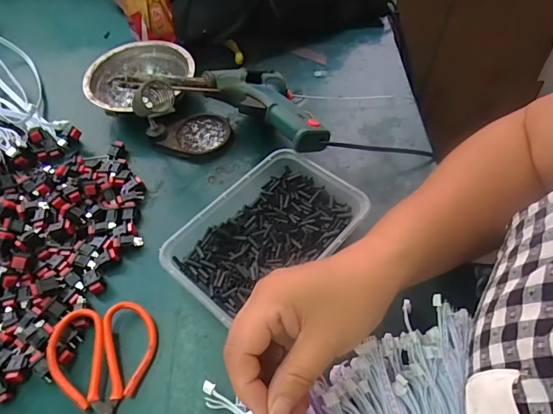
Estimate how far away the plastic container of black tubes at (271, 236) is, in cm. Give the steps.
Opposite edges: (191, 295), (336, 175)
Actual size ≈ 16.9 cm
Size in pixels = √((336 − 191)² + (295 − 175)²) = 188 px
Focal length ≈ 400 px
Depth = focal length × actual size / size in pixels = 400 × 16.9 / 188 = 36.0 cm
